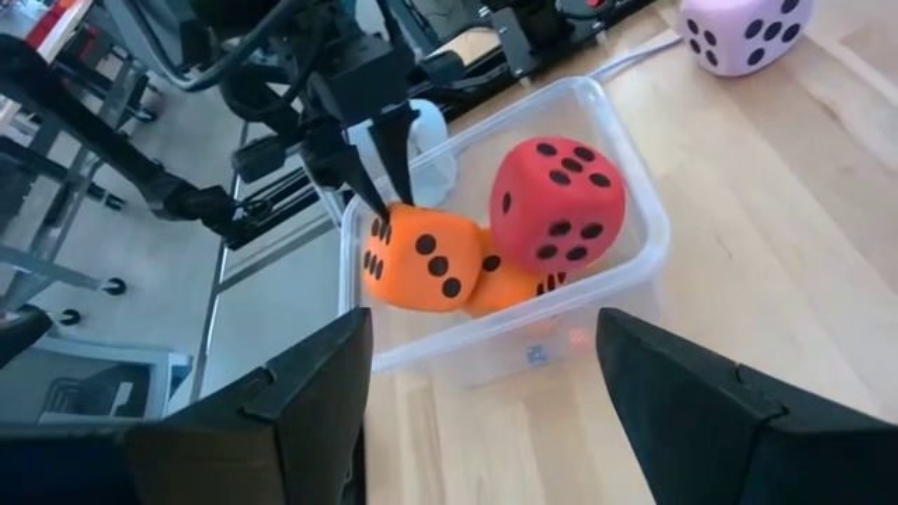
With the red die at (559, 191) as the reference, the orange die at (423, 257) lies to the left in the picture.
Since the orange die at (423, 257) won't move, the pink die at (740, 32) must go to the left in the image to meet it.
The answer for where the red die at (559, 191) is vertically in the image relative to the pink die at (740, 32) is down.
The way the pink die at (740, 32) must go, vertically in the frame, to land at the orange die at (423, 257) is down.
